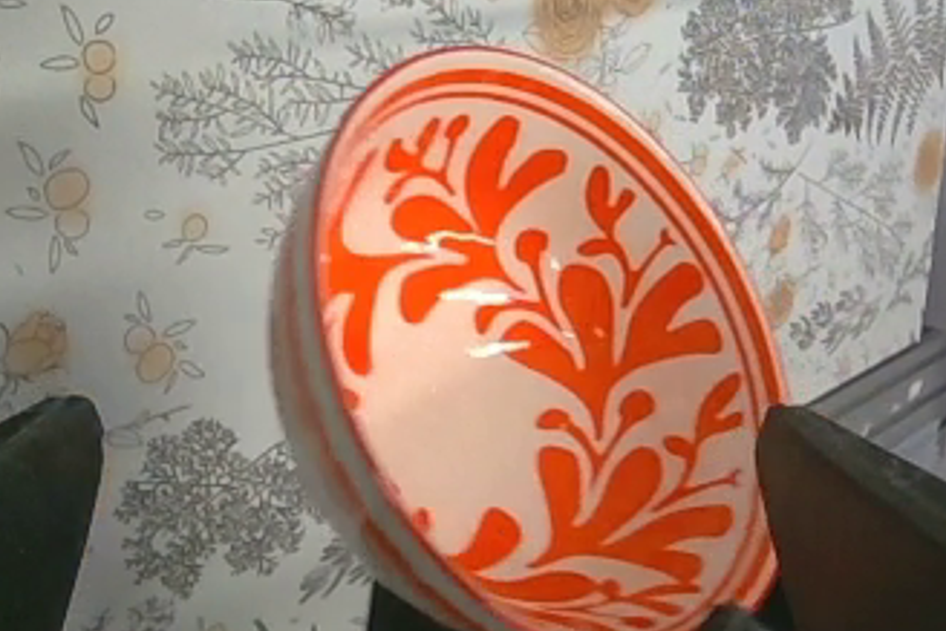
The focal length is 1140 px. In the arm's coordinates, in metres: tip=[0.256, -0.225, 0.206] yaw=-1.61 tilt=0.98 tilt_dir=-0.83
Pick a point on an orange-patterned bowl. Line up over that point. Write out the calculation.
Orange-patterned bowl: at (526, 364)
Spot straight below the gripper: (340, 392)
Offset right in the image ≈ 0.080 m
Offset up in the image ≈ -0.022 m (measured in the arm's xy plane; from this camera angle, the point appears above the landing spot)
Image right, in the arm's axes = (cos(yaw), sin(yaw)) = (cos(-1.61), sin(-1.61)) = (-0.039, -0.999)
Image up, in the arm's axes = (-sin(yaw), cos(yaw)) = (0.999, -0.039)
Move = offset right × image right + offset up × image up = 0.080 × (-0.039, -0.999) + (-0.022) × (0.999, -0.039) = (-0.025, -0.079) m
Target = tip + move = (0.256, -0.225) + (-0.025, -0.079) = (0.231, -0.304) m
Distance to move = √((-0.025)² + (-0.079)²) = 0.083 m
Lined up before the move (within 0.02 m)? 0.083 ≥ 0.02, so no
